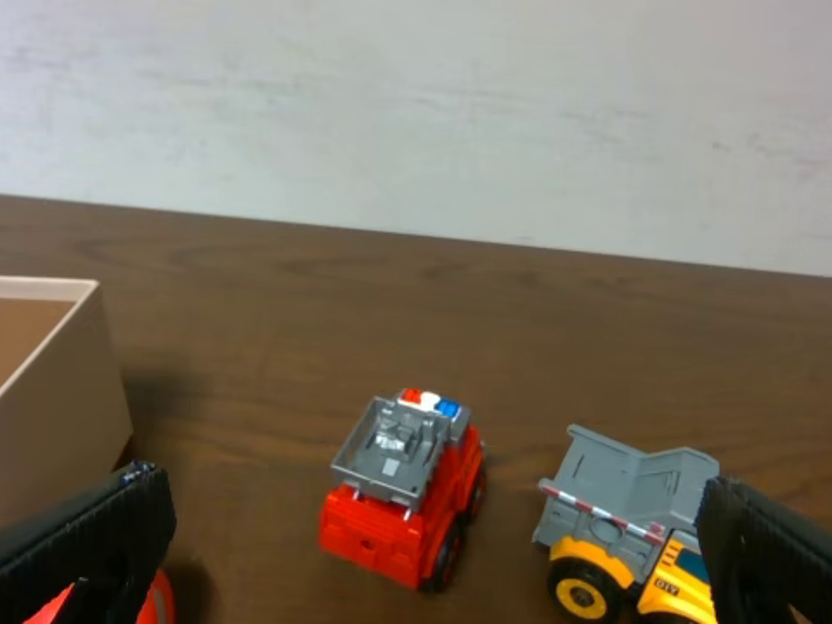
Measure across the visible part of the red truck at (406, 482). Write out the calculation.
Actual size ≈ 8.0 cm
Edge pixels: (371, 569), (441, 397)
Size in pixels = √((441 − 371)² + (569 − 397)²) = 186 px
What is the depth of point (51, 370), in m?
0.239
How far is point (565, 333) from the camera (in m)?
0.476
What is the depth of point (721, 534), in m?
0.088
